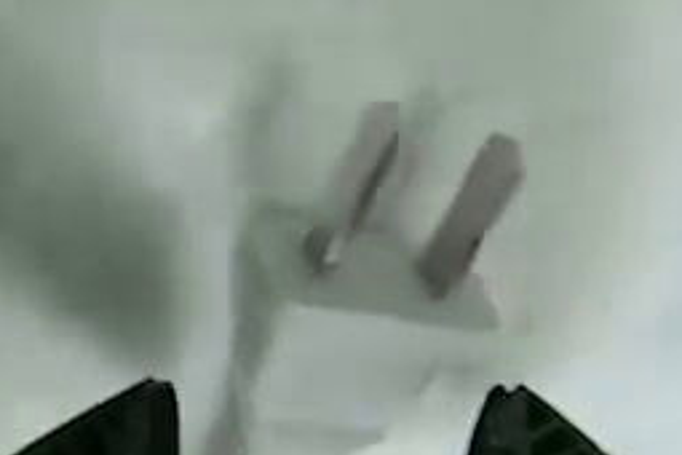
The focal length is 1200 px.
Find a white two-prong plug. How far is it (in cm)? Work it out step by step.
Position in the image: (362, 319)
Edges: (241, 325), (484, 363)
Size in pixels = √((484 − 241)² + (363 − 325)²) = 246 px
True size ≈ 2.5 cm
Depth = focal length × true size ÷ size in pixels = 1200 × 2.5 ÷ 246 = 12.2 cm
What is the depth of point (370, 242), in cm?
12.1
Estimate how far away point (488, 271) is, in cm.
12.5
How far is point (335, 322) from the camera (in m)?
0.114
